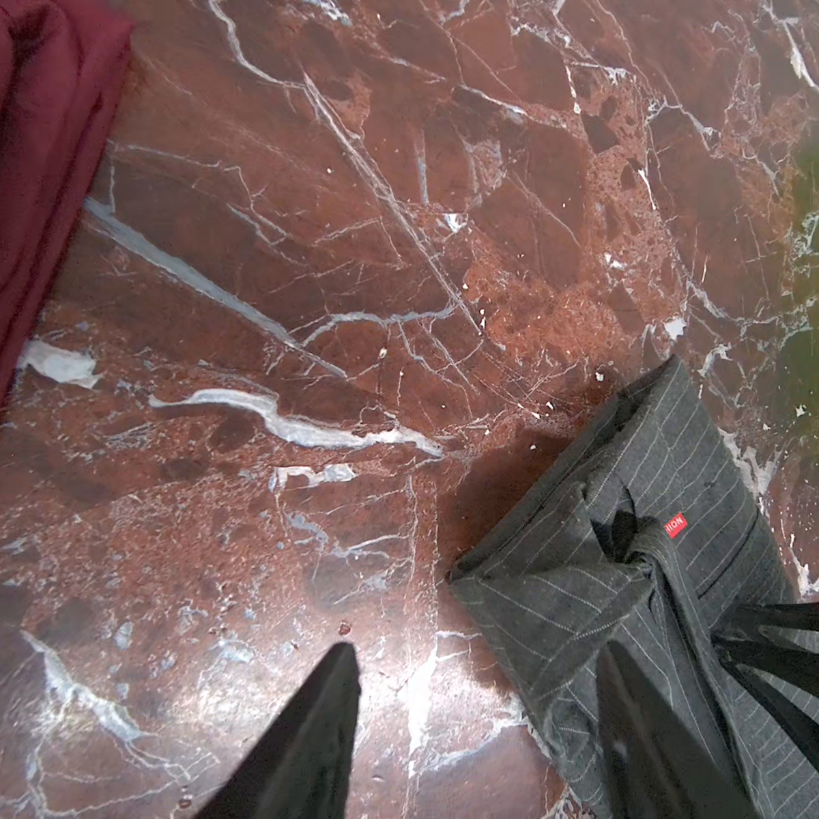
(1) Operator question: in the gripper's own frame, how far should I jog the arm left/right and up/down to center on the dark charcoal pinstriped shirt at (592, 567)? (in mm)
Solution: 54 mm right, then 66 mm down
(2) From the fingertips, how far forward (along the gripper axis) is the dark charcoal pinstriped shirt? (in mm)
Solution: 94 mm
